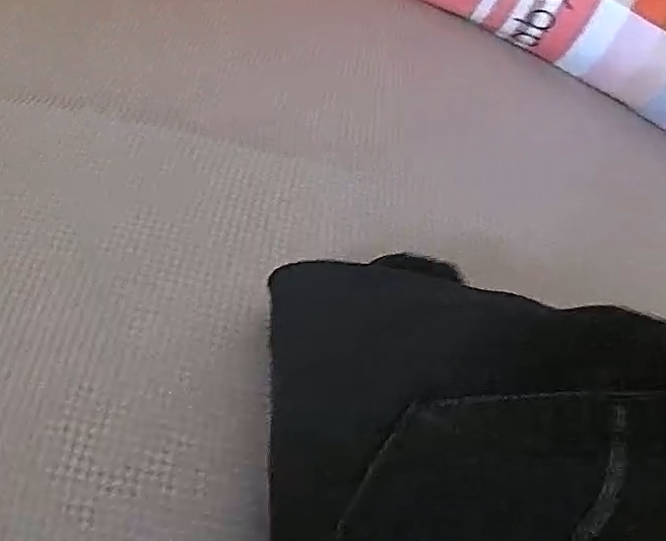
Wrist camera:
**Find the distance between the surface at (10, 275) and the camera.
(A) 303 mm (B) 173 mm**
(B) 173 mm

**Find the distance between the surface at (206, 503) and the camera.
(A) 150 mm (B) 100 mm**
(A) 150 mm

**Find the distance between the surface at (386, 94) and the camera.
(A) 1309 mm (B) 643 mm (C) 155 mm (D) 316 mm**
(D) 316 mm

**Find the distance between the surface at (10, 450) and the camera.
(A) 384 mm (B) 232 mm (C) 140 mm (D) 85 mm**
(C) 140 mm

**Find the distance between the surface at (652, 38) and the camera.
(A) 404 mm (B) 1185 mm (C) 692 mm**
(A) 404 mm

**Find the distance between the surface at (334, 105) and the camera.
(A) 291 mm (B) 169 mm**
(A) 291 mm

